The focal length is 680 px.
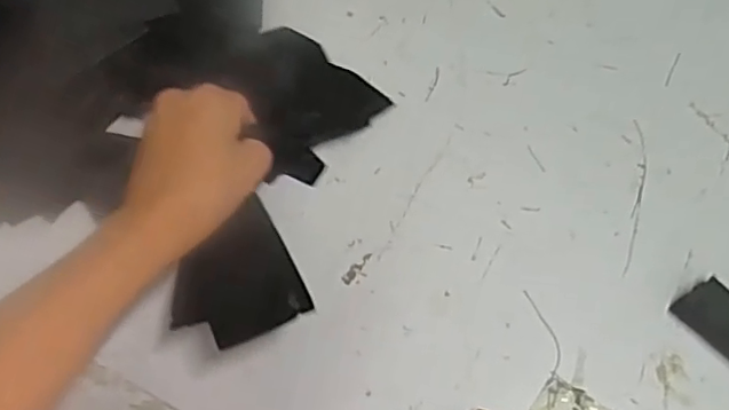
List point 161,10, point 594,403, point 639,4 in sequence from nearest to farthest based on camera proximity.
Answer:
point 594,403 → point 161,10 → point 639,4

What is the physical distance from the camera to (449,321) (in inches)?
16.48

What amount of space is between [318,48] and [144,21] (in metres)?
0.127

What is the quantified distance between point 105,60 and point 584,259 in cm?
34.5

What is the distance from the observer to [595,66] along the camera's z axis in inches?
20.95

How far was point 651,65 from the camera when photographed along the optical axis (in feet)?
1.764

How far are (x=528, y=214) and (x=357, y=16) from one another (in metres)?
0.209

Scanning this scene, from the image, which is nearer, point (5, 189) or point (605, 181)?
point (5, 189)

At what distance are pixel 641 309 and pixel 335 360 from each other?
19.4 cm

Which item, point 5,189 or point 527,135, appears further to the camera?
point 527,135

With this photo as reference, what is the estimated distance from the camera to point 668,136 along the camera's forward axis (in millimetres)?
502

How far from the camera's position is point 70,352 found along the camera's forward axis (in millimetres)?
292

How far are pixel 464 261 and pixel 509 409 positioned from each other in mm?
94

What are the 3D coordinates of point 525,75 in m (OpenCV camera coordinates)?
(0.123, -0.099, 0.522)

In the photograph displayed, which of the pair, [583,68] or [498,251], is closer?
[498,251]

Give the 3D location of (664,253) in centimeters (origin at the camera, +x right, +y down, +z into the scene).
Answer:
(19.7, 3.2, 45.4)

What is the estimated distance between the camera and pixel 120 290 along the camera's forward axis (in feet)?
1.021

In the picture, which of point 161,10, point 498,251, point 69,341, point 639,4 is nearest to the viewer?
point 69,341

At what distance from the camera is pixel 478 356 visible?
1.338ft

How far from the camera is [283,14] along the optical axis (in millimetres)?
522

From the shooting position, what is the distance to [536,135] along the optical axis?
493mm

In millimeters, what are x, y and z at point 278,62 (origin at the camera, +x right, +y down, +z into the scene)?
(-63, -104, 495)

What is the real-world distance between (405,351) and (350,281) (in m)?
0.054
